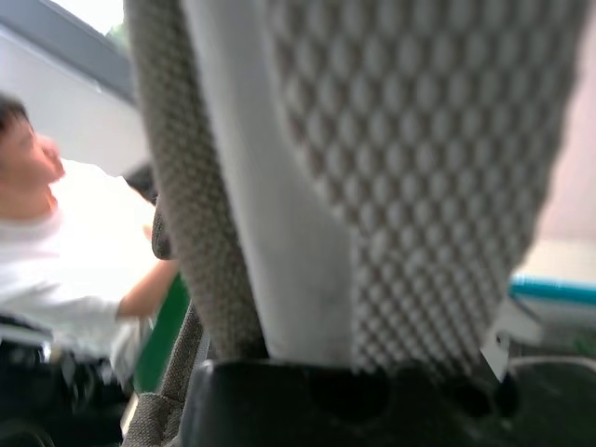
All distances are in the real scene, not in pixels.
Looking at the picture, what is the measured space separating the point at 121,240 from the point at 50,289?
8.00 inches

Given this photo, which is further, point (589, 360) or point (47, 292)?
point (47, 292)

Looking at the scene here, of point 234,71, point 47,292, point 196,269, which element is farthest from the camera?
point 47,292

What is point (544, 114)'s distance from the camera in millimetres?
49

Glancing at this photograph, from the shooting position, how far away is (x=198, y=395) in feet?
0.186

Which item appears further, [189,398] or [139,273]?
[139,273]

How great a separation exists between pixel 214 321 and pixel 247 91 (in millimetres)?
46

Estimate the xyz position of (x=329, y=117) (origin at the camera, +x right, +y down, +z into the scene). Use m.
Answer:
(0.005, -0.014, 0.050)

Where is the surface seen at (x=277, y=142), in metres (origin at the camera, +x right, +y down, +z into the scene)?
(-0.002, -0.011, 0.053)

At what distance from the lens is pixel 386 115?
0.050 meters

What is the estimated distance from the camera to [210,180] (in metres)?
0.066

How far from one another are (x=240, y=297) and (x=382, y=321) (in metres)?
0.027

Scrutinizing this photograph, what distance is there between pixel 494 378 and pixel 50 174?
1.004 m

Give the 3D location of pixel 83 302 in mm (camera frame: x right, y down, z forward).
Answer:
(-478, 183, 834)

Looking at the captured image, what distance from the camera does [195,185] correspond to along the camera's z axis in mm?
66

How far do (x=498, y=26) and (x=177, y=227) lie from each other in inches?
2.31

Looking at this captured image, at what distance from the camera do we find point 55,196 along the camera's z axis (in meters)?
0.922

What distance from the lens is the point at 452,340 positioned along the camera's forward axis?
2.60 inches

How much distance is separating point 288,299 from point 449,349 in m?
0.031

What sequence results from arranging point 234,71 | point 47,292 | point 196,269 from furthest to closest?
point 47,292, point 196,269, point 234,71

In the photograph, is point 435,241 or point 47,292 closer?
point 435,241

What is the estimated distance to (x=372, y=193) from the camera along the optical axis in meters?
0.054

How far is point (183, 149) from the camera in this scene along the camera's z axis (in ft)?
0.210
